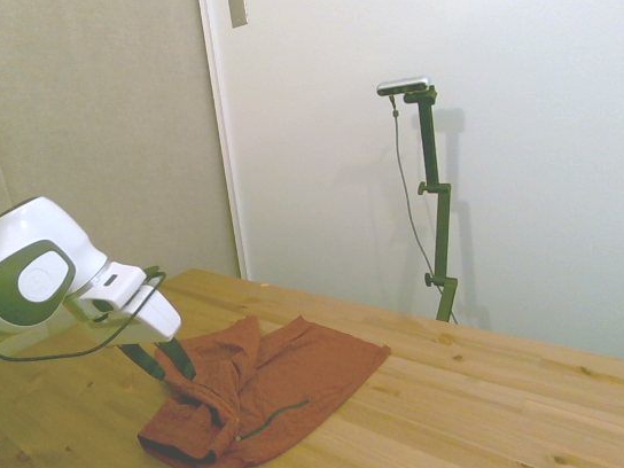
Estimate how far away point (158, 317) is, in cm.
58.8
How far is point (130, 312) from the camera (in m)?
0.577
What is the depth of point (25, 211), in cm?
55.3
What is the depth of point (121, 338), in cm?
66.4
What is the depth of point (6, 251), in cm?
51.6
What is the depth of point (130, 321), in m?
0.618
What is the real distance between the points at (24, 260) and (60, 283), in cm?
4.8
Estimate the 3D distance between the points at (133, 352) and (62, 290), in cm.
20.8
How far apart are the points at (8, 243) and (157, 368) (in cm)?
31.4
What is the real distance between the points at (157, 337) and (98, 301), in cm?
9.2
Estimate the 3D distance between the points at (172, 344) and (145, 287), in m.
0.102
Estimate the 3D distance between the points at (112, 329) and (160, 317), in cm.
11.3
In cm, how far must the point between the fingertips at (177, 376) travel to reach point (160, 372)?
3.6
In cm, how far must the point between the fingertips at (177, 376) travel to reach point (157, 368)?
3.8
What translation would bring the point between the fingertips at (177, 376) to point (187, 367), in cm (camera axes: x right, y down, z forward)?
2.2, -2.7, -3.8
